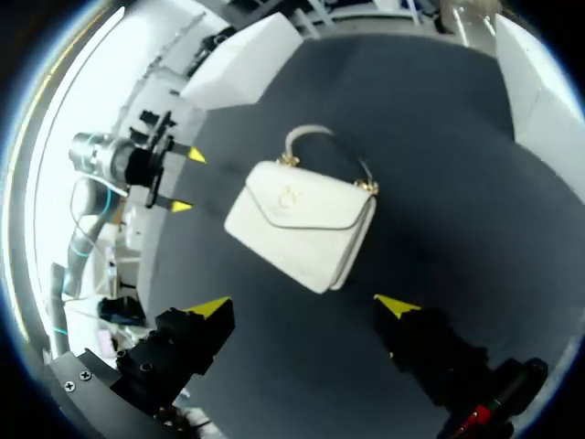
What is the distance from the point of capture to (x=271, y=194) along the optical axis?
270mm

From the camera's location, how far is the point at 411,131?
9.27 inches

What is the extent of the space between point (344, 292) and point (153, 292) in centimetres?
76.9

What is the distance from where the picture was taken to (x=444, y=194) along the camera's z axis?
0.203 meters

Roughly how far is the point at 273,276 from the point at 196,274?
25.2 cm

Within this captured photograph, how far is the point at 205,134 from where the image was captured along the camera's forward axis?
0.553 m

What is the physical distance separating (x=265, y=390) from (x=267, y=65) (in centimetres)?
77.7

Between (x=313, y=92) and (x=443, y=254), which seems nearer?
(x=443, y=254)

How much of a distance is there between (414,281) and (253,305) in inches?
10.40

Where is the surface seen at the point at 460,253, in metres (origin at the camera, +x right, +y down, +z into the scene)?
(0.198, 0.034, 0.182)

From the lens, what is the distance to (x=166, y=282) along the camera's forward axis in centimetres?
52.0

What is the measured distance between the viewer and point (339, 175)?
0.285m

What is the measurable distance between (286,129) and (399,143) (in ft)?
0.734

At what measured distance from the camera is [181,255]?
0.480m

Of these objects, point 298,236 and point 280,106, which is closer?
point 298,236

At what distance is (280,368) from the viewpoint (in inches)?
10.69

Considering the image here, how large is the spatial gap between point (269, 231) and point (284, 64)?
0.516 m

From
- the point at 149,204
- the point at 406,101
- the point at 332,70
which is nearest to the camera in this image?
the point at 406,101

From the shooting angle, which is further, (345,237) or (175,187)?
(175,187)

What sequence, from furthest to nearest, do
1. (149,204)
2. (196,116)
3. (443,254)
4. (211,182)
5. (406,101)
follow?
(196,116), (211,182), (149,204), (406,101), (443,254)

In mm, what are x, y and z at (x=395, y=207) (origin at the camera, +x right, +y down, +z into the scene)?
(124, -26, 237)

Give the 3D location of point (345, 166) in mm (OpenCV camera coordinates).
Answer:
(67, -92, 282)

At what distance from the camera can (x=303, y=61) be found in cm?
38.8
